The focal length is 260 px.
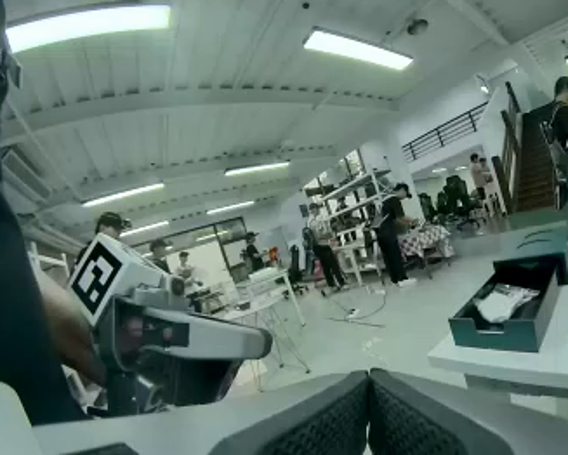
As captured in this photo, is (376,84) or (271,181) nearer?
(376,84)

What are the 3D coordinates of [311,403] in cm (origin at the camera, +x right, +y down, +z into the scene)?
(0.6, 5.8, 7.7)

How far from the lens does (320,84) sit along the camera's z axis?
3070mm

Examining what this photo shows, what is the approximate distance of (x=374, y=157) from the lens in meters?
4.319

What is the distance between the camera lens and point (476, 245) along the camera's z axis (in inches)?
118.85

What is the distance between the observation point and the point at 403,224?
128.23 inches

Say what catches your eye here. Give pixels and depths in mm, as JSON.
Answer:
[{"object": "container", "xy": [515, 311], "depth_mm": 299}]

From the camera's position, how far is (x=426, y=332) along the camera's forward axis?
1.751 metres

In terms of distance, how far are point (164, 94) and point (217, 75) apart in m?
0.559

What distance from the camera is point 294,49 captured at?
238.6 centimetres

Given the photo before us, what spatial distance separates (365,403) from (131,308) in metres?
0.220

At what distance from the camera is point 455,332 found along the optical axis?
1.001 feet

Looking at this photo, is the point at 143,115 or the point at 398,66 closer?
the point at 398,66

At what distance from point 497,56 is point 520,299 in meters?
3.894

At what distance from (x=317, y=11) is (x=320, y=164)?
2.892 metres

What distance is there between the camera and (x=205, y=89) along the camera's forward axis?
2.692m

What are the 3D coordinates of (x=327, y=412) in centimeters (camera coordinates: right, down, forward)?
(1.1, 6.1, 7.5)
